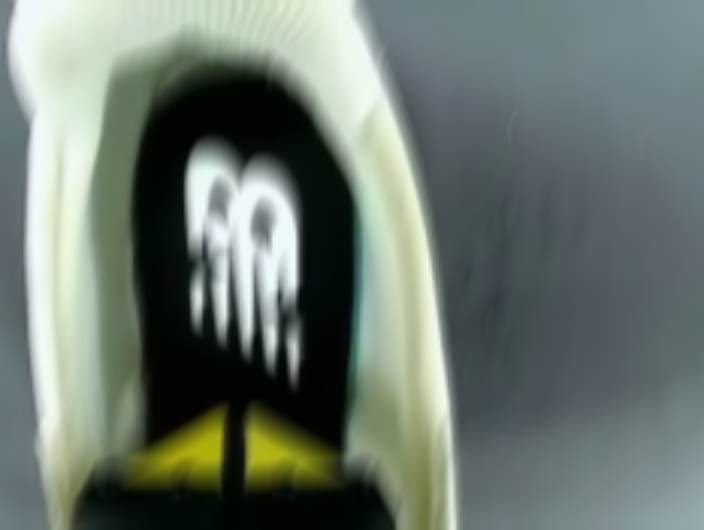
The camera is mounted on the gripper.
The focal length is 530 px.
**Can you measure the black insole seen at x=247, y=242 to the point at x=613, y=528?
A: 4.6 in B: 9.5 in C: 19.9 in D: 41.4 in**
B

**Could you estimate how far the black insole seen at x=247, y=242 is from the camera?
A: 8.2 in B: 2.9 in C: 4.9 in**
C

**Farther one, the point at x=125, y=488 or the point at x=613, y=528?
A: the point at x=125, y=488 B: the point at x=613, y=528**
B

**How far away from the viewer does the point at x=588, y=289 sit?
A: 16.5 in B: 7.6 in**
B

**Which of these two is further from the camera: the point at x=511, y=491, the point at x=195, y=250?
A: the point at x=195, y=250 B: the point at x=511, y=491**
B

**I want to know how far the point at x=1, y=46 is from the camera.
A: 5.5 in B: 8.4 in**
A

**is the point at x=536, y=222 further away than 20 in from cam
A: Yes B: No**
B

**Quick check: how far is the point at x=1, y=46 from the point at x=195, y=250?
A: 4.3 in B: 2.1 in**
A

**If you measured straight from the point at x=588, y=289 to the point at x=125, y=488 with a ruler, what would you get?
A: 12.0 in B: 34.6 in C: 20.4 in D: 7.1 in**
D

